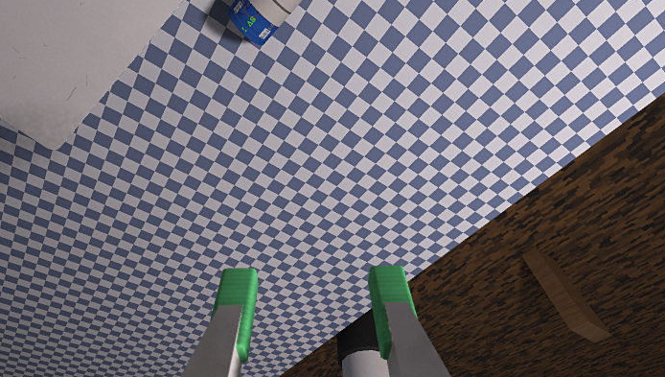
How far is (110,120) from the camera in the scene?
0.956 ft

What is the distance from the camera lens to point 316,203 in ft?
1.192

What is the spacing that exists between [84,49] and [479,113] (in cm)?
33.8

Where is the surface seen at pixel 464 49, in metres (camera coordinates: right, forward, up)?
(0.106, 0.272, 0.113)

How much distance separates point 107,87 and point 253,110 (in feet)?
0.404

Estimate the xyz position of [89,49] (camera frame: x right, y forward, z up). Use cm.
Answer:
(-19.3, 25.2, 11.1)

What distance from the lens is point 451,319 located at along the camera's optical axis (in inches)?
68.22

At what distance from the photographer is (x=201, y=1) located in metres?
0.239

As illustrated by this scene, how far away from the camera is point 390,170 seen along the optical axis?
341 millimetres

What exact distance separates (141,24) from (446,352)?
214.3cm

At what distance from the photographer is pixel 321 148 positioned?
321mm

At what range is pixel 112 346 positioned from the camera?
20.76 inches

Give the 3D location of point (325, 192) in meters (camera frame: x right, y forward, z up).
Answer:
(-0.008, 0.354, -0.003)

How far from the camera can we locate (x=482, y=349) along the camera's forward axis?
193.0 centimetres

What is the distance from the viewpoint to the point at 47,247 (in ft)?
1.266

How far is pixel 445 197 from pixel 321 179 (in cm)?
13.6

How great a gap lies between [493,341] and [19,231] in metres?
2.103
